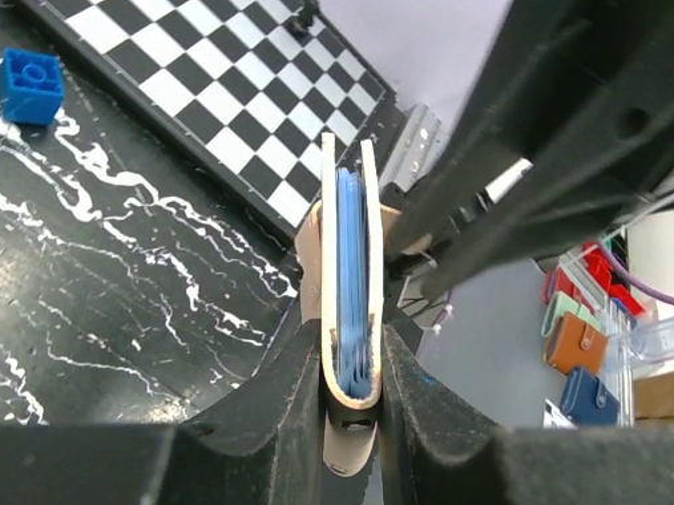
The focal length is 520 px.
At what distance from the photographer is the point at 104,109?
43.7 cm

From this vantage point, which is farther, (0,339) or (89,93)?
(89,93)

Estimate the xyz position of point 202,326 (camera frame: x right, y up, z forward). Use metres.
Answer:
(-0.105, -0.058, 0.413)

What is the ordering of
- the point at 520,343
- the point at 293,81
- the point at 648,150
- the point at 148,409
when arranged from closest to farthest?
the point at 648,150 < the point at 148,409 < the point at 293,81 < the point at 520,343

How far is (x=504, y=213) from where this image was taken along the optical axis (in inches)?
6.35

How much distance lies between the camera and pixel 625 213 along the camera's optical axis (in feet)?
0.618

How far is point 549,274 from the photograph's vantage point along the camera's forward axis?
2.637 feet

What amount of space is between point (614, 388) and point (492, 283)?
299 mm

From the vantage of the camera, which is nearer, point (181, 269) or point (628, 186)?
point (628, 186)

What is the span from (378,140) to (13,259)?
45.3cm

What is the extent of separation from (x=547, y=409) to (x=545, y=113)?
1.887ft

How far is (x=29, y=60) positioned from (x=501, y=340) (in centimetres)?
57.1

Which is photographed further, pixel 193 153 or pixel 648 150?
pixel 193 153

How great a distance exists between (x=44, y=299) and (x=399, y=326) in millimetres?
333

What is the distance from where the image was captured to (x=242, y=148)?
0.487 meters

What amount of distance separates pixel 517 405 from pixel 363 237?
0.577 meters

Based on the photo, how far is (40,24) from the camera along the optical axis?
1.377 ft

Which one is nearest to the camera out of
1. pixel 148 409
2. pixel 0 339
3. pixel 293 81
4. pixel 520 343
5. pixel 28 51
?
pixel 0 339

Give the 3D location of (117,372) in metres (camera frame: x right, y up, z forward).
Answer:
(-0.151, -0.083, 0.360)

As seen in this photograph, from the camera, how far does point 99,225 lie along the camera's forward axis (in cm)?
39.5

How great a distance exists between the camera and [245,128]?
49.8cm

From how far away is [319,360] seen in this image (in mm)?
113

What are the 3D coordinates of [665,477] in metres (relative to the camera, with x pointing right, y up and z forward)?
(0.020, -0.014, 0.031)
